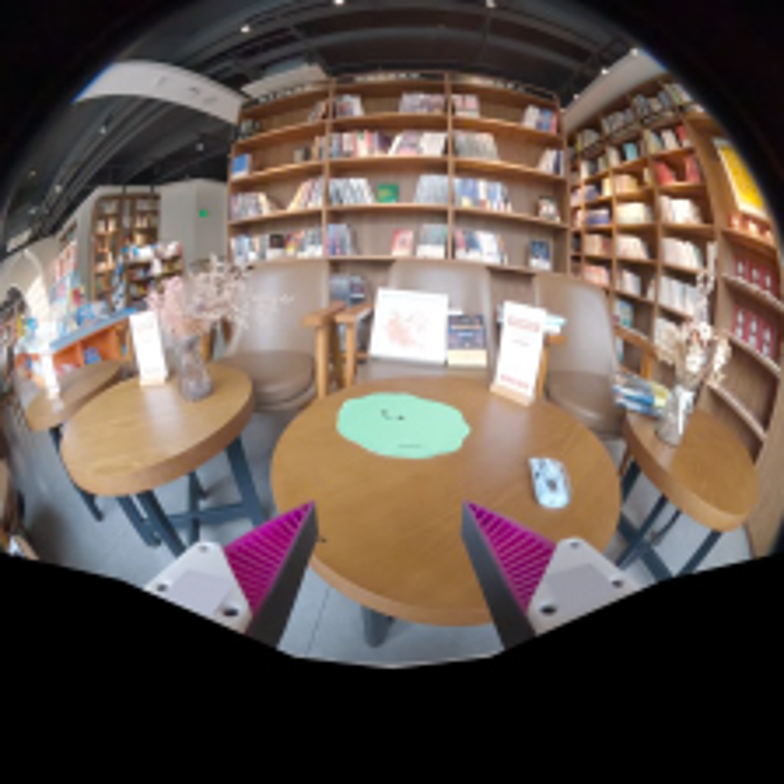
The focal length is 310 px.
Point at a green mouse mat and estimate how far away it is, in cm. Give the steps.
Position in the image: (404, 425)
Opposite edges: (337, 425), (467, 425)
Apparent size = 467 - 337 = 130 px
Physical size: about 24.3 cm
Distance from the camera = focal length * physical size / apparent size = 310 * 24.3 / 130 = 57.9 cm
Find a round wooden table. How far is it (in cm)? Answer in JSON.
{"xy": [369, 509], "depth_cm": 37.2}
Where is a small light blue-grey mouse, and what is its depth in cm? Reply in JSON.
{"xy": [551, 481], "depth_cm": 39.3}
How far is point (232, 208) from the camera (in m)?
1.90
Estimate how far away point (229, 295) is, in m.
0.56
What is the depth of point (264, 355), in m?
1.26
